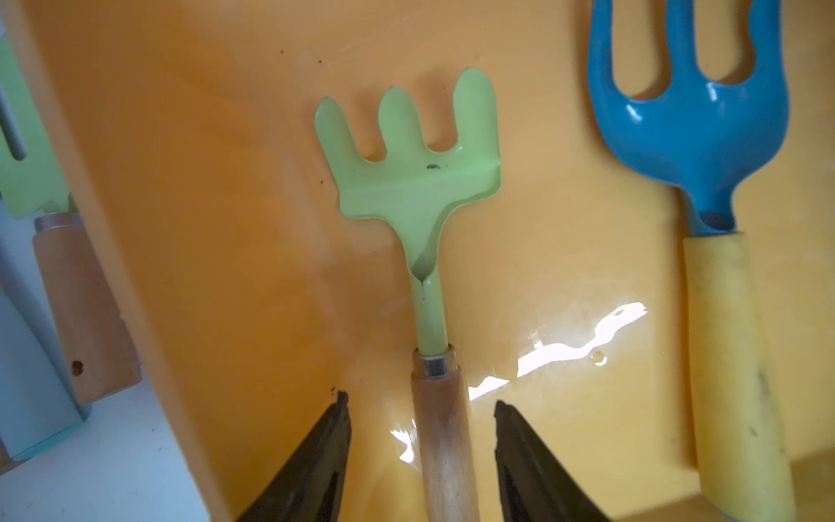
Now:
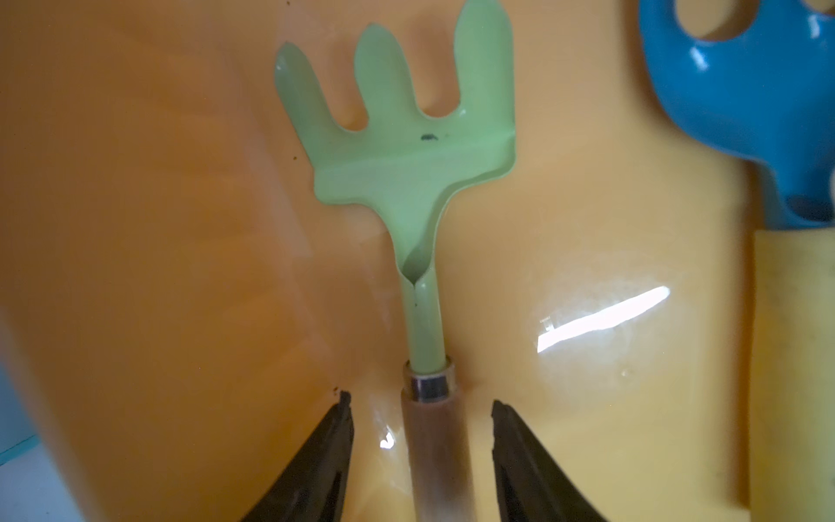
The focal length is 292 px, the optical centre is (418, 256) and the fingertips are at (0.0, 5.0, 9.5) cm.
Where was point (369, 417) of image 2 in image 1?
[379, 403]
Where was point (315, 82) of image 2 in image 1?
[345, 126]
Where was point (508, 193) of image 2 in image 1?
[495, 210]
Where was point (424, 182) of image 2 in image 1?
[430, 201]
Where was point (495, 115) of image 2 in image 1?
[484, 151]
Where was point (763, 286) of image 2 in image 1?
[691, 280]
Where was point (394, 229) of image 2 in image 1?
[405, 239]
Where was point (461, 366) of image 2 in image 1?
[460, 354]
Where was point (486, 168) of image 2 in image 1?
[478, 191]
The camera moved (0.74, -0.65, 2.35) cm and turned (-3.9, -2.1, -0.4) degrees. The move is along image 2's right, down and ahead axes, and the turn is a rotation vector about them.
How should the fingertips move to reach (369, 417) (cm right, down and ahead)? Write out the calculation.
Match in image 1: (379, 403)
Lens distortion: small
Without the rotation = (379, 403) rotated by (3.9, 2.1, 0.4) degrees = (390, 378)
Disparity in y = 378 − 417 = -39 px
Pixels from centre = 378 − 256 = 122 px
Depth = (focal length × move down − pixels from centre × move ahead) ÷ disparity = (292 × (-0.65) − 122 × 2.35) ÷ (-39) = (-189.8 − 286.7) ÷ (-39) = -476.5 ÷ (-39) = 12.2 cm
Right of the camera ≈ -2.1 cm
Down from the camera ≈ 6.3 cm
From the fingertips = (right, down, depth) − fingertips = (-2.1, 6.3, 12.2) − (0.0, 5.0, 9.5) = (-2.1, 1.3, 2.7) cm
Between the fingers? no
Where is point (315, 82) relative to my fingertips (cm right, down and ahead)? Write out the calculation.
Match in image 1: (345, 126)
Lens distortion: small
Without the rotation = (345, 126) rotated by (3.9, 2.1, 0.4) degrees = (355, 102)
Disparity in x = 355 − 315 = 40 px
Pixels from centre = 355 − 418 = -63 px
Depth = (focal length × move right − pixels from centre × move ahead) ÷ disparity = (292 × 0.74 − (-63) × 2.35) ÷ 40 = (216.08 − (-148.05)) ÷ 40 = 364.13 ÷ 40 = 9.1 cm
Right of the camera ≈ -3.2 cm
Down from the camera ≈ -5.1 cm
From the fingertips = (right, down, depth) − fingertips = (-3.2, -5.1, 9.1) − (0.0, 5.0, 9.5) = (-3.2, -10.1, -0.4) cm
Between the fingers? no
